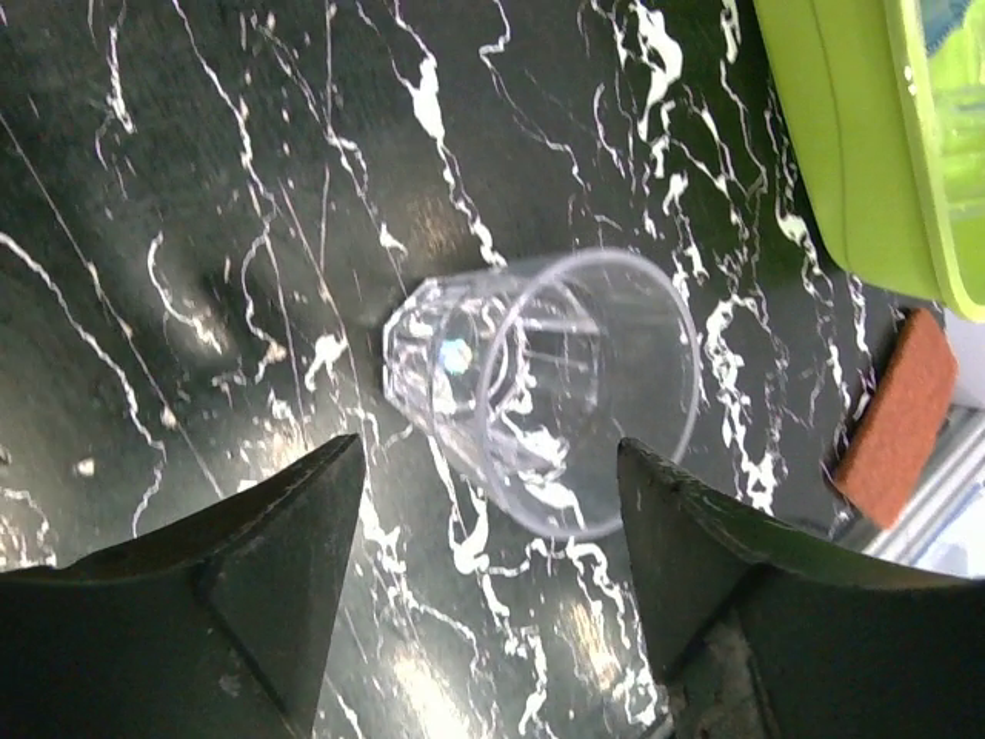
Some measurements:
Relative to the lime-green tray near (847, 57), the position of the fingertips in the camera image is lower.
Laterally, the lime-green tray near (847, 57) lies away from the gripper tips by 0.159 metres to the right.
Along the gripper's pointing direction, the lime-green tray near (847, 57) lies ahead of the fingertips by 0.201 metres.
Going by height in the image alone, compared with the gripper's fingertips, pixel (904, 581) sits lower.
